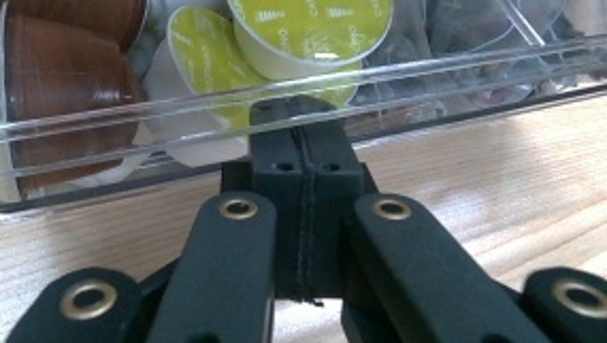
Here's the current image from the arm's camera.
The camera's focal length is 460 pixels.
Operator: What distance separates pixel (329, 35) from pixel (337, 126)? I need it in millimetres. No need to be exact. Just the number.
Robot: 37
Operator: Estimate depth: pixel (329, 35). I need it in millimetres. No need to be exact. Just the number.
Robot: 134
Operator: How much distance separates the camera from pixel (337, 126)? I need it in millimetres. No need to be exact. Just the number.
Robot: 111
